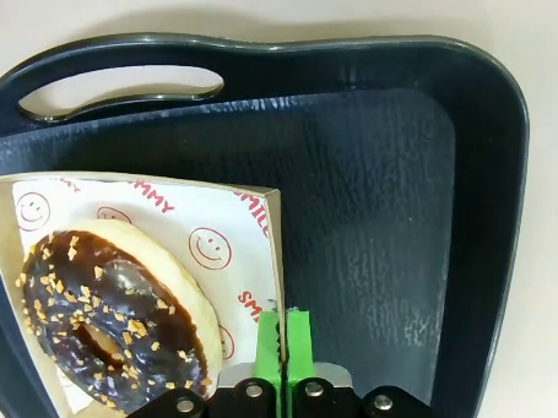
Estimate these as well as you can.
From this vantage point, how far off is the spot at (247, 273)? 15.3cm
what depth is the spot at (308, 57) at 13.0cm
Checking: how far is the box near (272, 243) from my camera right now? 14.4cm
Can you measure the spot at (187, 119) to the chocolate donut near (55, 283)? 8.1cm
